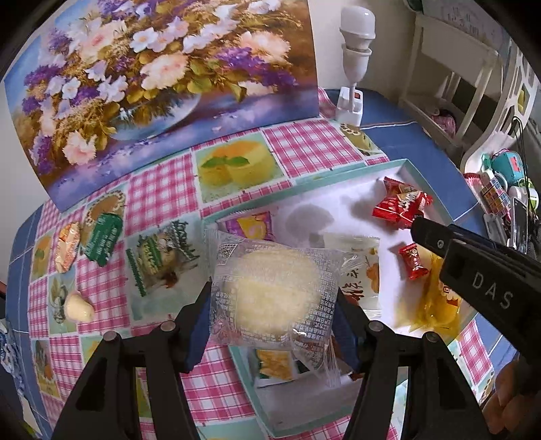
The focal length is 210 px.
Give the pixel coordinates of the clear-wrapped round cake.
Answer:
(275, 294)

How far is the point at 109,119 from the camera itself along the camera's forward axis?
0.738ft

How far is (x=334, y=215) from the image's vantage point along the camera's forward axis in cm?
23.8

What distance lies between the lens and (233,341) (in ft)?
0.333

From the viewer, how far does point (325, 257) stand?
12.2 cm

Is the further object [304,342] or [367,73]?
[367,73]

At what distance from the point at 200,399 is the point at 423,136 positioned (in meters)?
0.566

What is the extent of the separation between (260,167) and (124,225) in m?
0.221

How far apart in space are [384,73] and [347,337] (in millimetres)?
609

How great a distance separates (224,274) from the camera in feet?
0.368

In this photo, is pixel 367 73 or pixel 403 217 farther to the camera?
pixel 367 73

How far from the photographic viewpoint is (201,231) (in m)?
0.243

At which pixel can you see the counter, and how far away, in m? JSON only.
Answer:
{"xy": [162, 189], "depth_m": 0.280}

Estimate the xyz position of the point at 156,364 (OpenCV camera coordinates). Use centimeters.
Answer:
(-3.7, 4.4, 5.1)

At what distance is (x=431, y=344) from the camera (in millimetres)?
54

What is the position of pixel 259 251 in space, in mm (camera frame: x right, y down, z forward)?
(-6, 11, 125)

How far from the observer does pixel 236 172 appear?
280 mm

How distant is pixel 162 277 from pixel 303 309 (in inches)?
7.31

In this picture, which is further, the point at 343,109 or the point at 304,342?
the point at 343,109
